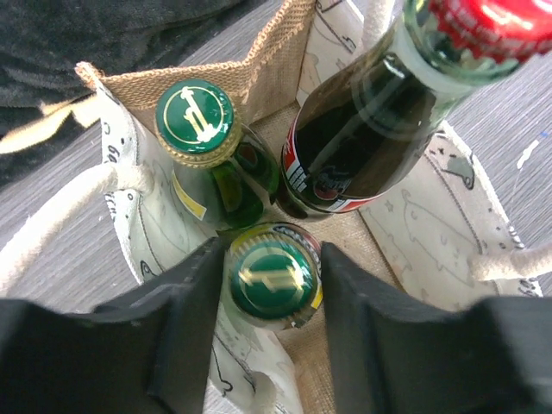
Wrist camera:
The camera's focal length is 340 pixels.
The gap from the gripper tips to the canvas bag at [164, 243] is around 57 millimeters.
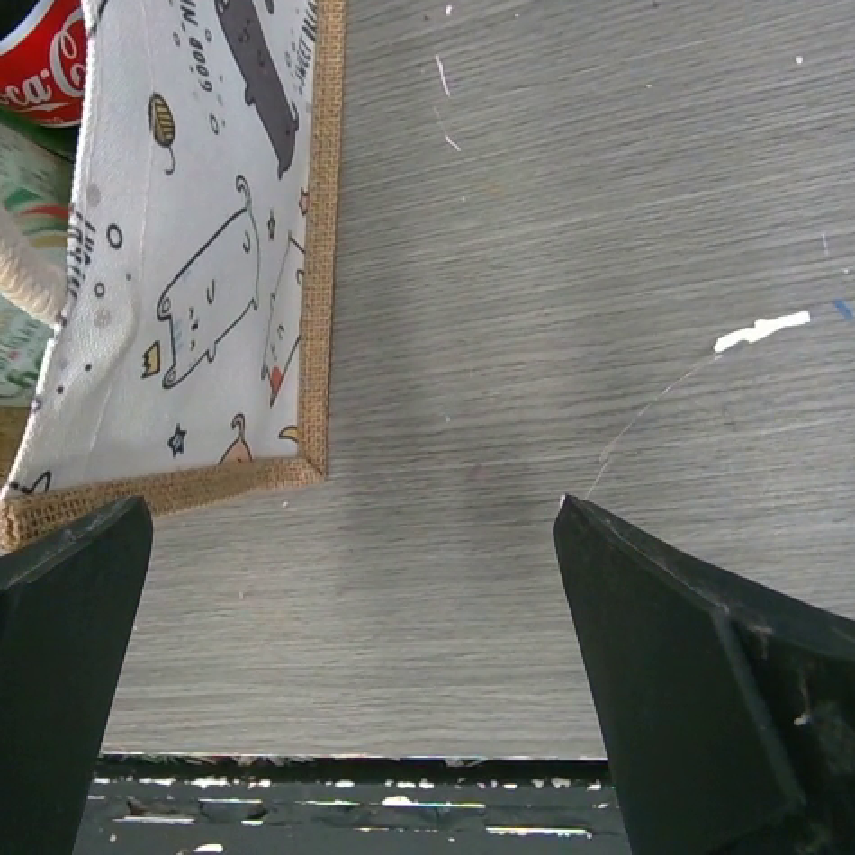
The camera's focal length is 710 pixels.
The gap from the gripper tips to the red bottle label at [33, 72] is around 128 millimeters.
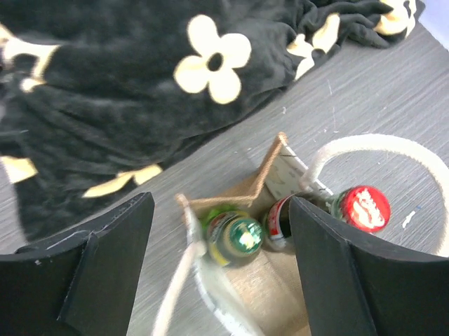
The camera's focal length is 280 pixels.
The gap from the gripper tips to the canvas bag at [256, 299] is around 267 millimeters.
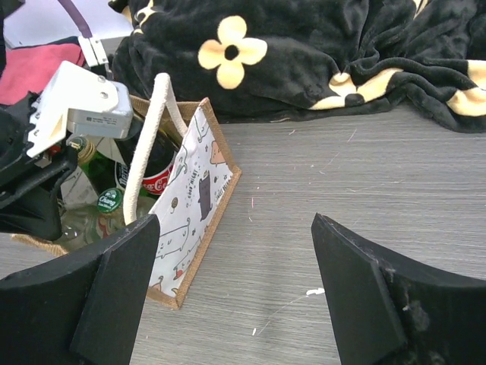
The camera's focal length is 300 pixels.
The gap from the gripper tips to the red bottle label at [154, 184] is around 194 millimeters.
